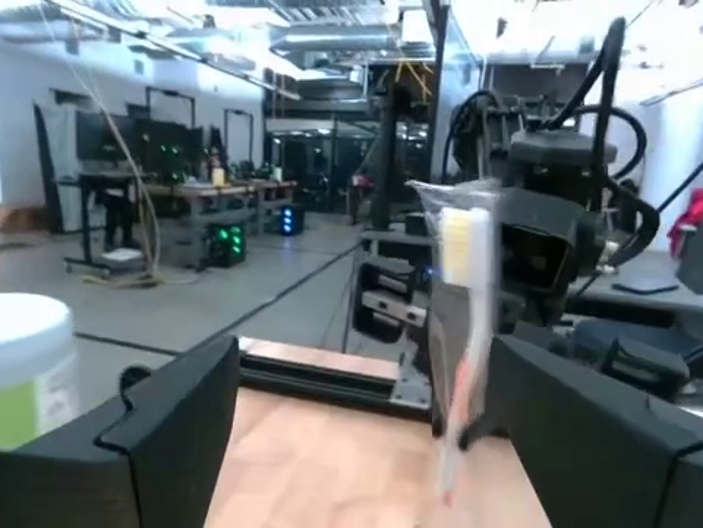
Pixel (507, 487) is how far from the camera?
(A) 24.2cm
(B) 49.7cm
(B)
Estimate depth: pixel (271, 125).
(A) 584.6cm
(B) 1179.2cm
(A)
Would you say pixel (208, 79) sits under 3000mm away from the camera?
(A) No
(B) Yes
(A)
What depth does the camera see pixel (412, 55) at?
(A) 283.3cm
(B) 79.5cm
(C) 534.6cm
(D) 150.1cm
(C)
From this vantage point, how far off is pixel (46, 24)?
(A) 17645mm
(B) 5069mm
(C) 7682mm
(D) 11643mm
(B)
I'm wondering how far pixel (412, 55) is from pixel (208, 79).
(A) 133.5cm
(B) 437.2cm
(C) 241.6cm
(C)
